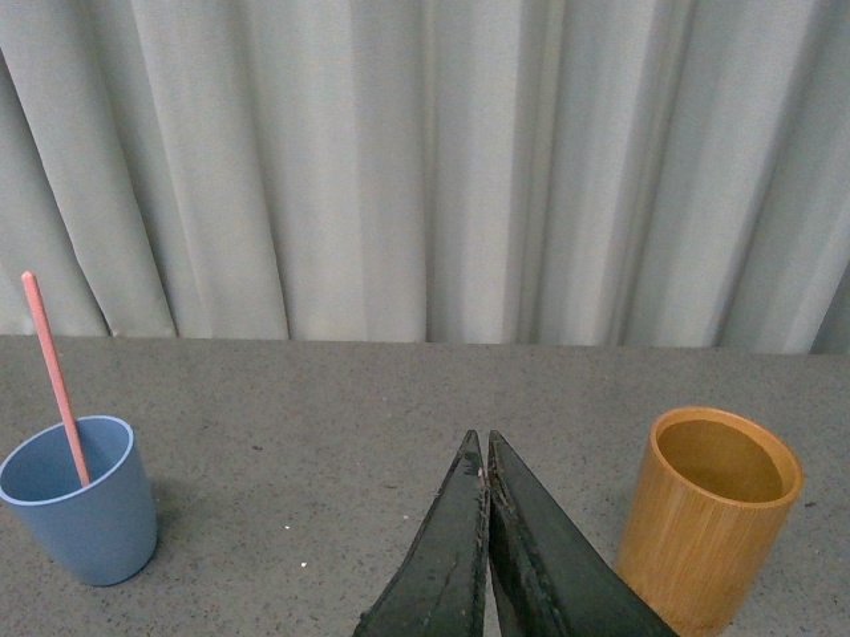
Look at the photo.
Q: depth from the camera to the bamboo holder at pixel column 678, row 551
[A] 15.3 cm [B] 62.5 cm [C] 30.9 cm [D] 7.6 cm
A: C
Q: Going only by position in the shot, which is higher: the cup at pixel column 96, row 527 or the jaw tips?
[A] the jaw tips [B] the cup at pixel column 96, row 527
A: A
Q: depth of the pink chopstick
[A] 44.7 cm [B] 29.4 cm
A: B
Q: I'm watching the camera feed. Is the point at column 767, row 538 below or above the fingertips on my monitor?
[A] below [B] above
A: A
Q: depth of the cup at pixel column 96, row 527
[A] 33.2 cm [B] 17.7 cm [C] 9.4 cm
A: A
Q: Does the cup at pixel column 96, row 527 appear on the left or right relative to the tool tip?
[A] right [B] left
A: B
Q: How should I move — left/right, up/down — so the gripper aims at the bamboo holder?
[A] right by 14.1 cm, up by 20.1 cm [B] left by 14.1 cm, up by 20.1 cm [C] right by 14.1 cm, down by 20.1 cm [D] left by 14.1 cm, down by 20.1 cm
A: C
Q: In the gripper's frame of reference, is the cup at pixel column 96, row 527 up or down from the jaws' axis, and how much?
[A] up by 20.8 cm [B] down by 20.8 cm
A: B
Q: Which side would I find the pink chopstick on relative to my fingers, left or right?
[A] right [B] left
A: B
